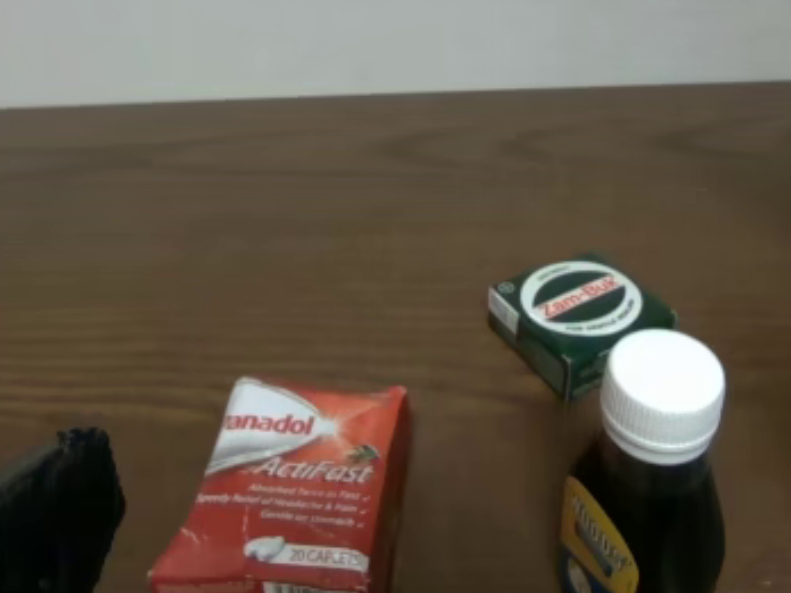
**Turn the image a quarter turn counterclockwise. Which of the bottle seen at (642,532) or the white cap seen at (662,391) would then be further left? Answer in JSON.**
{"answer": "the white cap"}

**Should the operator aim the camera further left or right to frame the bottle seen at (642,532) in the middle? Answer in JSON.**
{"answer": "right"}

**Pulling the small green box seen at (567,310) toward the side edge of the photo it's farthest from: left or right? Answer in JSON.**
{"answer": "left"}

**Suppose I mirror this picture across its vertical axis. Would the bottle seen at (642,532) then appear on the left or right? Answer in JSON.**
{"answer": "left"}

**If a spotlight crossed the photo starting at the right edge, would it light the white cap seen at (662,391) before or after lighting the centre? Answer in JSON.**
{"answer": "before"}

